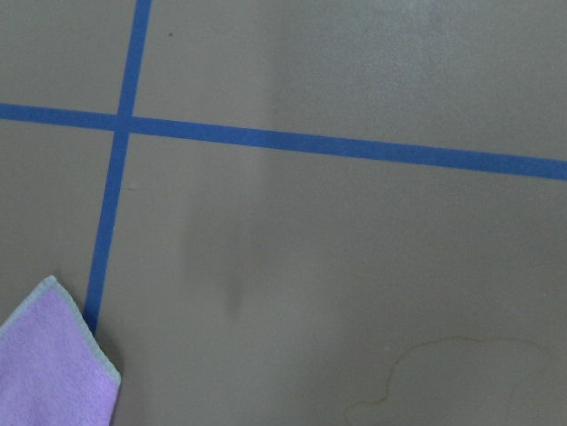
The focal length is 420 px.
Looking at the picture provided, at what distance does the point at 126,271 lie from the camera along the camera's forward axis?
0.247m

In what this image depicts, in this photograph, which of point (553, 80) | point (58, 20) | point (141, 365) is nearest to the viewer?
point (553, 80)

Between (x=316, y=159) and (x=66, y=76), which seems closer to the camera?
(x=316, y=159)

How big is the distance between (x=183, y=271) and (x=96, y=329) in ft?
0.209

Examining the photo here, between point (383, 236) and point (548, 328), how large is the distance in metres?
0.094

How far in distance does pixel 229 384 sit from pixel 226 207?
3.93 inches

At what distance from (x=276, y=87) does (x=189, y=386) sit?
6.98 inches

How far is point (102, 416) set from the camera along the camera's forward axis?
23.1 centimetres

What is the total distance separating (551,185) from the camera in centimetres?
21.5

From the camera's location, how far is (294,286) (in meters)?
0.231

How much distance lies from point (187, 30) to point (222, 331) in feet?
0.587

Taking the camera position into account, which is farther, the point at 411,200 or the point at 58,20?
the point at 58,20

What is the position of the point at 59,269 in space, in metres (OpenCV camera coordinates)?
(-0.136, 0.034, 0.254)

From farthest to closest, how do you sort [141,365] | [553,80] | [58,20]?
[58,20]
[141,365]
[553,80]

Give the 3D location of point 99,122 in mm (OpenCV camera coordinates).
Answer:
(-113, -56, 256)

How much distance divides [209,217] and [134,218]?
0.046 m

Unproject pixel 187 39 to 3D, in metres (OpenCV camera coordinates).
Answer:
(-0.057, -0.104, 0.250)

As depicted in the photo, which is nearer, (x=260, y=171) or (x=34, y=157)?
(x=260, y=171)

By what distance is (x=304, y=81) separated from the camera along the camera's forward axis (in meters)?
0.238

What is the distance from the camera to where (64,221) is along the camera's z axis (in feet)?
0.837

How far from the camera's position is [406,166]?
226 millimetres

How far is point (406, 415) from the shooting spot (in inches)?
8.59

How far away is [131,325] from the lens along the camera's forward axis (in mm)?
244
